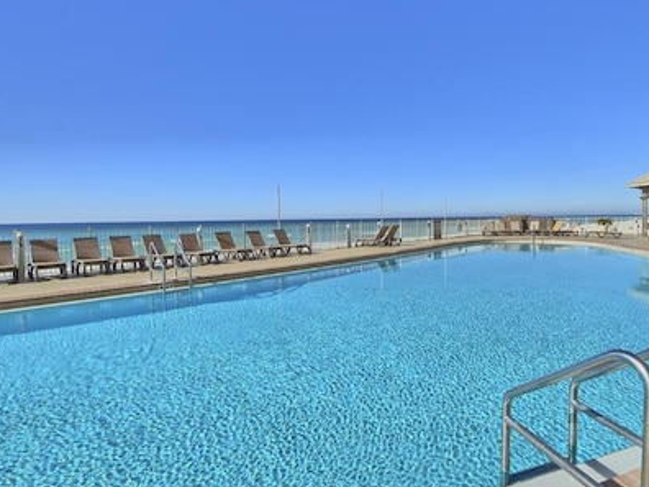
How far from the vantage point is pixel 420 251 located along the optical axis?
16.7 metres

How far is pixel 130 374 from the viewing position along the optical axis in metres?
5.30

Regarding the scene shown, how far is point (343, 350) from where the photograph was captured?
5.75 metres

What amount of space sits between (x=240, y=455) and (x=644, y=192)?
21.9 metres

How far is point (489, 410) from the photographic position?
3729 millimetres

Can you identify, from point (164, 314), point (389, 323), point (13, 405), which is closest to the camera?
point (13, 405)

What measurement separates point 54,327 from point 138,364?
107 inches

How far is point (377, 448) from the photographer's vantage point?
3.33 m

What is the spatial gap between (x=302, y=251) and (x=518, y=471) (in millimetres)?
13057

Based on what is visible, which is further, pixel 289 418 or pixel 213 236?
pixel 213 236

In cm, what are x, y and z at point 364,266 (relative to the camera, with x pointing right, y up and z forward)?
(135, -72, 1369)

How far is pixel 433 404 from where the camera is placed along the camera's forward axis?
3982 mm

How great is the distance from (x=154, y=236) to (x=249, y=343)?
7394 mm

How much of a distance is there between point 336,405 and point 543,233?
21971mm

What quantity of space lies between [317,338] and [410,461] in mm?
3289

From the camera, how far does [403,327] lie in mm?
6676

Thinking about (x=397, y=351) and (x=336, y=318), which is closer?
(x=397, y=351)

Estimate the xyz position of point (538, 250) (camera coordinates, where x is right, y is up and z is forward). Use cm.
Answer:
(932, -30, 1768)

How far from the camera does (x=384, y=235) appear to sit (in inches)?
722

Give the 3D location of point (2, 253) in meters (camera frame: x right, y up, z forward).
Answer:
(-6.84, -0.19, 10.60)

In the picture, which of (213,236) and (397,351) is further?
(213,236)

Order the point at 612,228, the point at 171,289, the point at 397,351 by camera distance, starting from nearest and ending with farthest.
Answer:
the point at 397,351, the point at 171,289, the point at 612,228

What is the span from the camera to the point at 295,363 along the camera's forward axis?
533 centimetres
